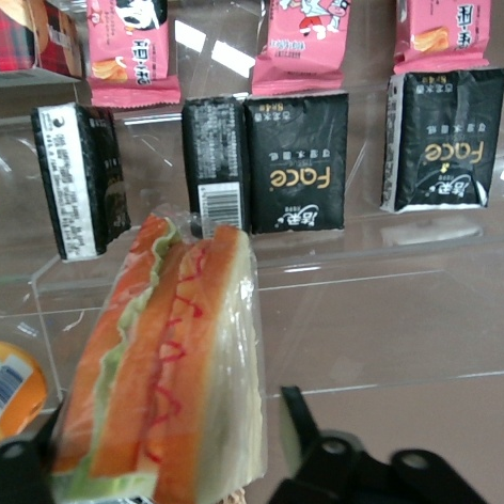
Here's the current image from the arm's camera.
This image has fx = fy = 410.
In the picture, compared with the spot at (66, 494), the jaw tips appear higher.
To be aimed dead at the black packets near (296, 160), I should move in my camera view up.
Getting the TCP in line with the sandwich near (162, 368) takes 0.7 centimetres left and 2.0 centimetres up.
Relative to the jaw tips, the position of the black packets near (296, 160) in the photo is higher.
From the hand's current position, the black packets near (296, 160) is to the right.
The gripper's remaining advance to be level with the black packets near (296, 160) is 7.5 centimetres.
